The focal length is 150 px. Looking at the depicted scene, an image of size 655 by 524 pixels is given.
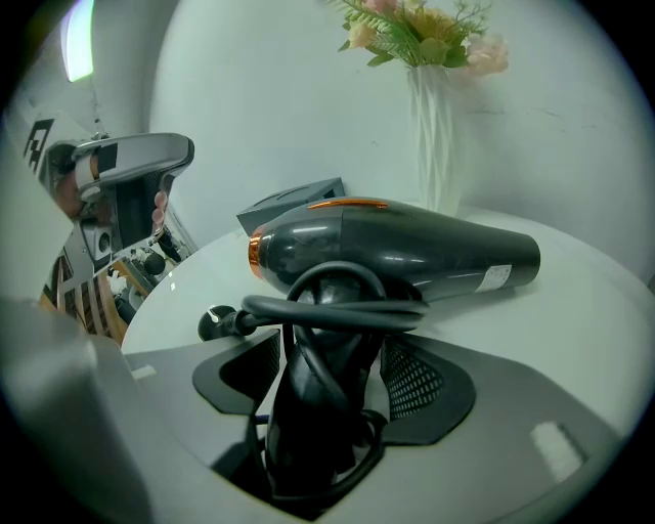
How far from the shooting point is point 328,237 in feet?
0.323

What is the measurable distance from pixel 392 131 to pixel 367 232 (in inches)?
10.20

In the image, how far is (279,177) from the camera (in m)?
0.423

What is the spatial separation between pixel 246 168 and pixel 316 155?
12.53 inches

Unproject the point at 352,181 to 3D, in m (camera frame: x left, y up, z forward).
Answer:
(-0.054, 0.170, 0.323)

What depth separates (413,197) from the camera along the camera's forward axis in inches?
10.72

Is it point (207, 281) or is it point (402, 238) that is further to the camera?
point (207, 281)

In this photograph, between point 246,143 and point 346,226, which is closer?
point 346,226

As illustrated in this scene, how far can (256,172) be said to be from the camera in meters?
0.461

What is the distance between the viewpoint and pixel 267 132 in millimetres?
341

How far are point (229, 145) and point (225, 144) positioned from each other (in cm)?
3.2

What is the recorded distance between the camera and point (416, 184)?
25.7 centimetres

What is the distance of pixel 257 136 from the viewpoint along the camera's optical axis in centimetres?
36.4

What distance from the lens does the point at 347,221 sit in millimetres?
98

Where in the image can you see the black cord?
[338, 308]

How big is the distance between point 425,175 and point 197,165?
1094 mm

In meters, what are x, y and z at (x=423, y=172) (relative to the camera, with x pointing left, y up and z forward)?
(-0.121, 0.110, 0.165)

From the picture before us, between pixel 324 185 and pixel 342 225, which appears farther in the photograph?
pixel 324 185
